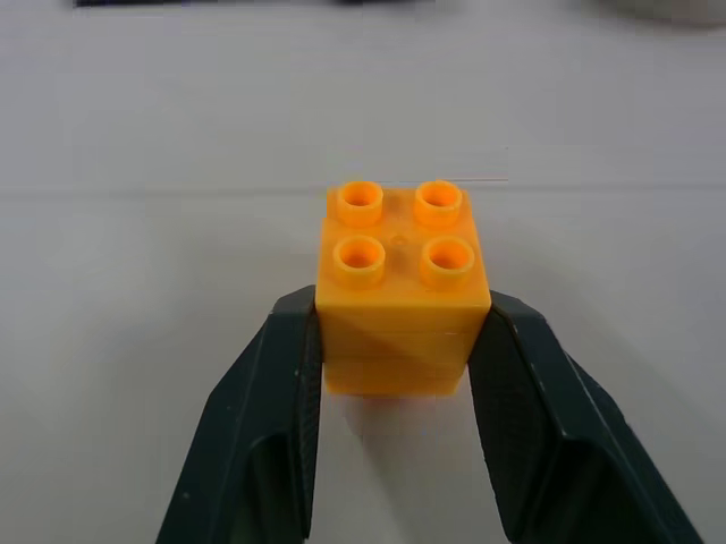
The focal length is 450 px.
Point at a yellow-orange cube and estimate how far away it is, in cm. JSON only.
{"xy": [402, 283], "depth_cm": 8.3}
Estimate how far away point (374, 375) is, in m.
0.098
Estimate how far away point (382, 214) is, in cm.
9.6
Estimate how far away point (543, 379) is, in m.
0.064
